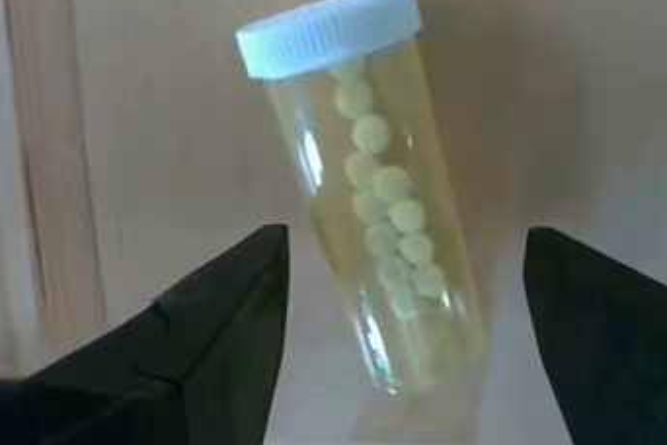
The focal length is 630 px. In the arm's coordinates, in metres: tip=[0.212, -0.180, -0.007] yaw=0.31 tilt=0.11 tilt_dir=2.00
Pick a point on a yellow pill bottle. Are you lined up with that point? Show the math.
Yellow pill bottle: pixel (328, 53)
Spot straight below the gripper: (419, 257)
Offset right in the picture ≈ -0.015 m
Offset up in the picture ≈ 0.036 m
Picture right, in the arm's axes = (cos(yaw), sin(yaw)) = (cos(0.31), sin(0.31)) = (0.952, 0.305)
Picture up, in the arm's axes = (-sin(yaw), cos(yaw)) = (-0.305, 0.952)
Move = offset right × picture right + offset up × picture up = -0.015 × (0.952, 0.305) + 0.036 × (-0.305, 0.952) = (-0.025, 0.030) m
New position = tip + move = (0.212, -0.180) + (-0.025, 0.030) = (0.187, -0.150) m
Length of the move = √((-0.025)² + 0.030²) = 0.039 m
Lined up (within 0.02 m)? 0.039 ≥ 0.02, so no
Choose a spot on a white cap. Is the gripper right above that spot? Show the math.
White cap: pixel (359, 22)
Spot straight below the gripper: (419, 257)
Offset right in the picture ≈ -0.010 m
Offset up in the picture ≈ 0.041 m
Picture right, in the arm's axes = (cos(yaw), sin(yaw)) = (cos(0.31), sin(0.31)) = (0.952, 0.305)
Picture up, in the arm's axes = (-sin(yaw), cos(yaw)) = (-0.305, 0.952)
Move = offset right × picture right + offset up × picture up = -0.010 × (0.952, 0.305) + 0.041 × (-0.305, 0.952) = (-0.022, 0.036) m
New position = tip + move = (0.212, -0.180) + (-0.022, 0.036) = (0.190, -0.144) m
Length of the move = √((-0.022)² + 0.036²) = 0.042 m
Lined up (within 0.02 m)? 0.042 ≥ 0.02, so no
